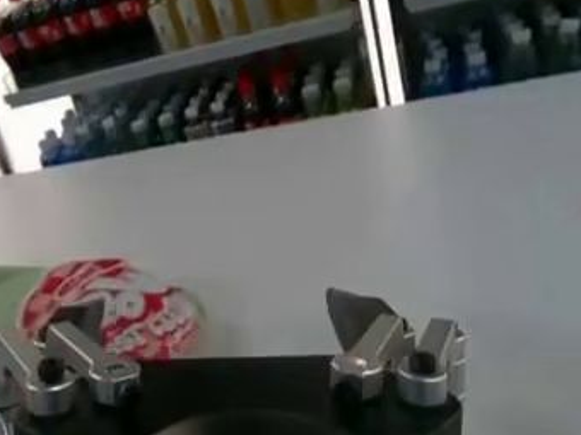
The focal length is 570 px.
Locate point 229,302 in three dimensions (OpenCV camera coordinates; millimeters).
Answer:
(-37, 50, 336)

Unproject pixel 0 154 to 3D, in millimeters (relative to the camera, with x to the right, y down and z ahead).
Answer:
(-1208, -262, 2202)

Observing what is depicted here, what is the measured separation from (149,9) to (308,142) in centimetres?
87.6

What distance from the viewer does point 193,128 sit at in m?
1.321

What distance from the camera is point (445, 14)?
53.02 inches

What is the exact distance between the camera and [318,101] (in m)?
1.275

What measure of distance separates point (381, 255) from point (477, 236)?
0.174 feet

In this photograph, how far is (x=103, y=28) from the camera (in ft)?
4.031

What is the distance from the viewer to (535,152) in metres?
0.394

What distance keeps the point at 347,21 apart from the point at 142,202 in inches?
31.57

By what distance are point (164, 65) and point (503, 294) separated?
1084 millimetres

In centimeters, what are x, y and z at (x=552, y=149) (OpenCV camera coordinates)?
(16.7, -4.5, 39.3)

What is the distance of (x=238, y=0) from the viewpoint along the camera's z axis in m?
1.172

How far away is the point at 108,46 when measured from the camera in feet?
4.154

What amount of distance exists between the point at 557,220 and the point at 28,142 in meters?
2.248

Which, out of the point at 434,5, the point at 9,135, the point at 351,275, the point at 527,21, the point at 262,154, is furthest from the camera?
the point at 9,135

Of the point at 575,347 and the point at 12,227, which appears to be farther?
the point at 12,227

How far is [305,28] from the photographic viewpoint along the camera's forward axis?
45.52 inches

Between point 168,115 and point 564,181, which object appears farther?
point 168,115

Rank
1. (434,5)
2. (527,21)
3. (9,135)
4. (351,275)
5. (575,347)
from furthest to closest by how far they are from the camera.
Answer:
(9,135)
(527,21)
(434,5)
(351,275)
(575,347)

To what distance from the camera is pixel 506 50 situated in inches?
46.15

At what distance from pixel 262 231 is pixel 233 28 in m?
0.915

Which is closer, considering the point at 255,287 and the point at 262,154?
the point at 255,287
